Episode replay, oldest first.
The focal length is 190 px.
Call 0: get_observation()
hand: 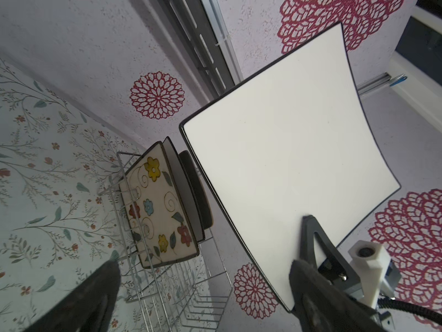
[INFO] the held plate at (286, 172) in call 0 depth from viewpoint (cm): 21.4
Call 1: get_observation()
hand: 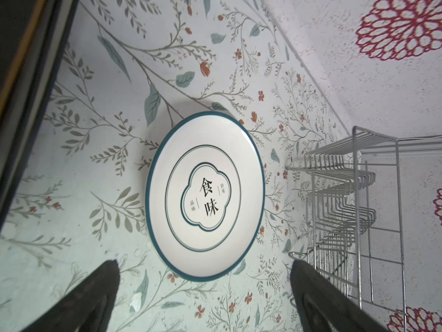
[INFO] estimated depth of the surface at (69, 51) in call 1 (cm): 13.7
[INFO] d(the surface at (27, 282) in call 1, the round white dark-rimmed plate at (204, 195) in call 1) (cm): 16.4
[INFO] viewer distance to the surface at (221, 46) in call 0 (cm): 47.6
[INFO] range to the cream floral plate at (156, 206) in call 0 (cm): 38.7
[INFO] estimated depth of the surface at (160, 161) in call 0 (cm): 36.3
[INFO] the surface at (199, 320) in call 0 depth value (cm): 58.1
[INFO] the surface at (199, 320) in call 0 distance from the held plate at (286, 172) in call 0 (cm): 59.5
